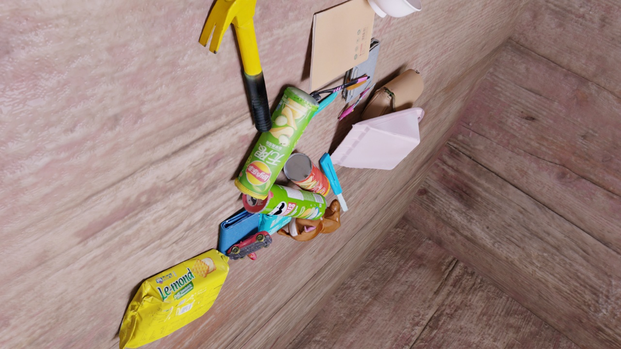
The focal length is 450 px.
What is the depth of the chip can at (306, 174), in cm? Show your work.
Edge pixels: (287, 160), (329, 190)
Physical span parallel to the image plane ~ 13.1 cm
Span in the image = sqrt((329 - 287)**2 + (190 - 160)**2) = 52 px
Depth = focal length * physical span / span in the image = 450 * 13.1 / 52 = 113.4 cm
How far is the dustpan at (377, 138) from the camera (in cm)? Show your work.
Edge pixels: (330, 157), (419, 133)
Physical span parallel to the image plane ~ 25.8 cm
Span in the image = sqrt((419 - 330)**2 + (157 - 133)**2) = 92 px
Depth = focal length * physical span / span in the image = 450 * 25.8 / 92 = 126.2 cm
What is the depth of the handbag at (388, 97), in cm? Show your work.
Edge pixels: (362, 119), (423, 79)
Physical span parallel to the image plane ~ 20.9 cm
Span in the image = sqrt((423 - 362)**2 + (119 - 79)**2) = 73 px
Depth = focal length * physical span / span in the image = 450 * 20.9 / 73 = 128.8 cm
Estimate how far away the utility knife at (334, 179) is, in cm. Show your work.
Edge pixels: (323, 154), (344, 211)
Physical span parallel to the image plane ~ 17.5 cm
Span in the image = sqrt((344 - 323)**2 + (211 - 154)**2) = 61 px
Depth = focal length * physical span / span in the image = 450 * 17.5 / 61 = 129.1 cm
